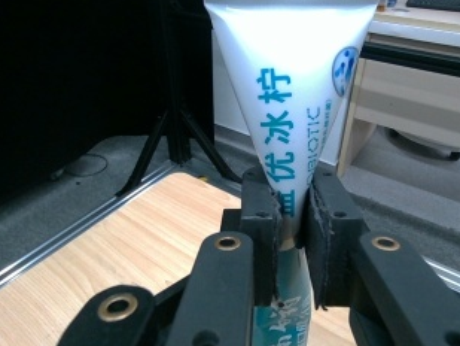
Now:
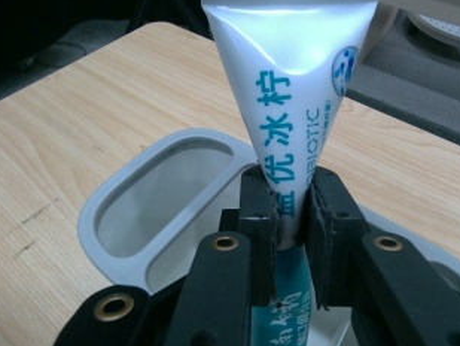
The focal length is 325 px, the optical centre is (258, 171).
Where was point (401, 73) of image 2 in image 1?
[386, 173]
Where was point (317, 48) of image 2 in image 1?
moved
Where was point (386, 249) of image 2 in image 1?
on the gripper
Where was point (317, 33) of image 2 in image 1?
moved
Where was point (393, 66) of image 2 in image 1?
[379, 166]
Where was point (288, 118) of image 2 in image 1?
moved
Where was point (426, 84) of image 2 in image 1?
[410, 182]
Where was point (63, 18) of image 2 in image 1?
[92, 136]
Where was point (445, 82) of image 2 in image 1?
[427, 180]
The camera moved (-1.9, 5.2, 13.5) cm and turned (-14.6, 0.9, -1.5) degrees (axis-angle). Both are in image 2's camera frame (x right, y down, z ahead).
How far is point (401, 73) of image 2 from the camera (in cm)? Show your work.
Match in image 1: (386, 173)
Lens distortion: small
Corrected for the turn = (386, 173) rotated by (14.6, -0.9, 1.5) degrees = (385, 92)
Disparity in y = 92 - 73 = 19 px
Pixels from centre = 92 - 171 = -79 px
Depth = (focal length · move down - pixels from centre · move ahead) / disparity = (325 · 5.2 - (-79) · 13.5) / 19 = (1690 - (-1066.5)) / 19 = 2756.5 / 19 = 145.1 cm
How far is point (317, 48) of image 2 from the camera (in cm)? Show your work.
Match in image 1: it moved, so can't triangulate
Depth ≈ 7.0 cm
